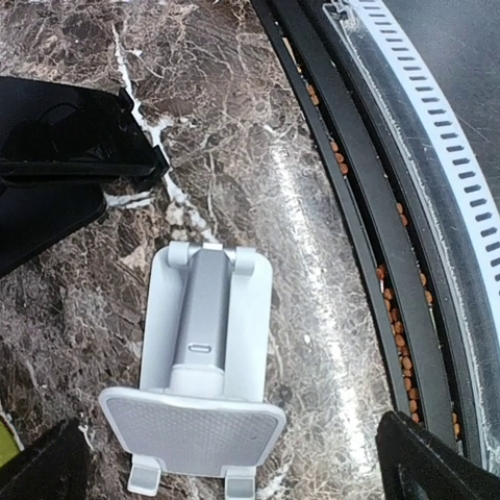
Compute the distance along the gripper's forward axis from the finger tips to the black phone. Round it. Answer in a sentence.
The black phone lies ahead of the gripper tips, along the gripper axis, by 0.09 m.
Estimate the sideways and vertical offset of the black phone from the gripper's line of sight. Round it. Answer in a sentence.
Relative to where the gripper currently aims, the black phone lies 0.10 m to the left and 0.08 m up.
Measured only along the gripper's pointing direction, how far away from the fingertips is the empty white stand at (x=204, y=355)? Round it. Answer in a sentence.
To be level with the empty white stand, the gripper must still advance 0.05 m.
